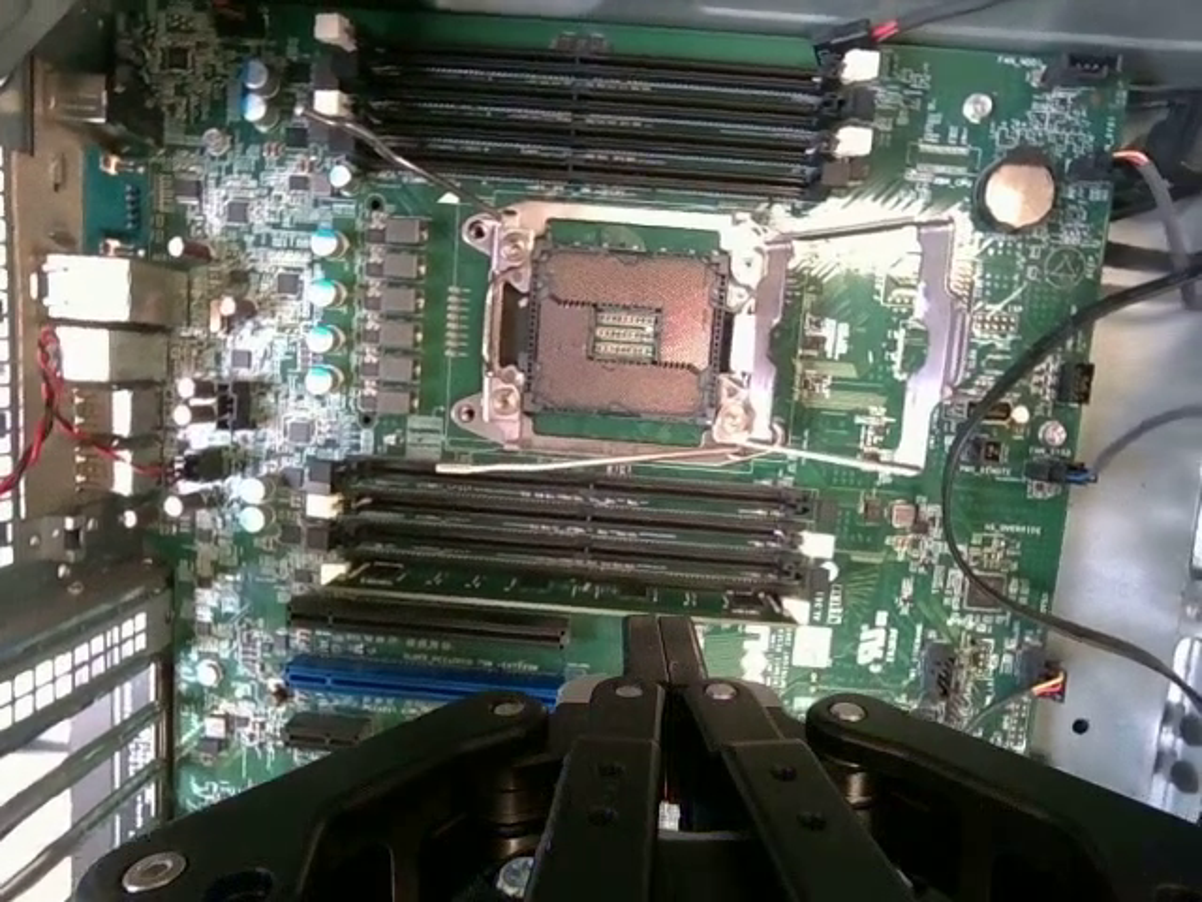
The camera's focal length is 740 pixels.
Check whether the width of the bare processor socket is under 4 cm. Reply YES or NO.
NO.
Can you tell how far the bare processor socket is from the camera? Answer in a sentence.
I'd say 22.6 cm.
